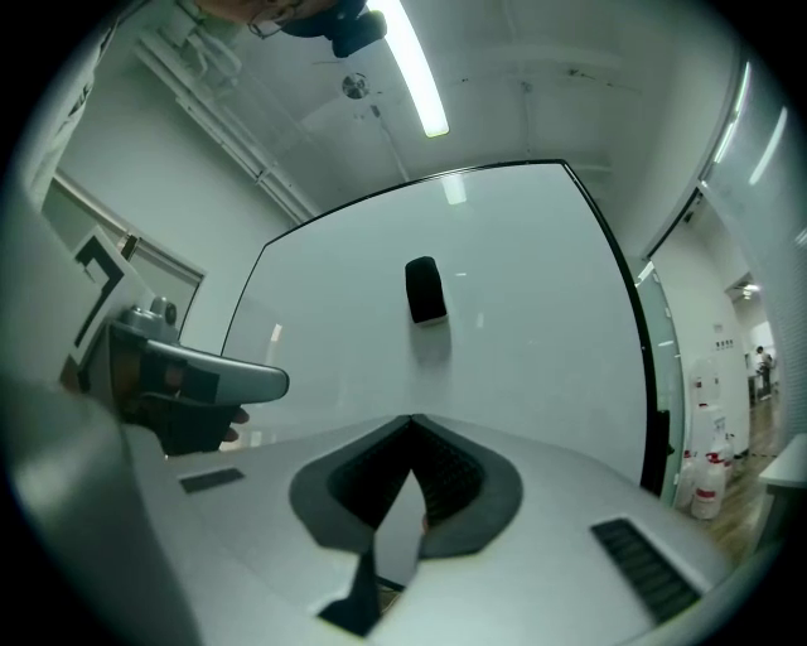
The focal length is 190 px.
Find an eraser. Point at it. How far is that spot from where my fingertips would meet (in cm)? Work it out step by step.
Where the fingertips would meet: pixel (394, 411), depth ~ 10.7 cm
Eraser: pixel (425, 290), depth ~ 28.0 cm
Forward = object depth - fingertip depth = 28.0 - 10.7 = 17.3 cm
Right of the fingertips ~ 3.5 cm
Down from the fingertips ~ -9.9 cm
Total distance = sqrt(forward**2 + right**2 + down**2) = sqrt(17.3**2 + 3.5**2 + (-9.9)**2) = 20.2 cm
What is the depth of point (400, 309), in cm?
32.7
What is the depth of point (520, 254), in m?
0.28
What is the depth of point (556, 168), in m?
0.30
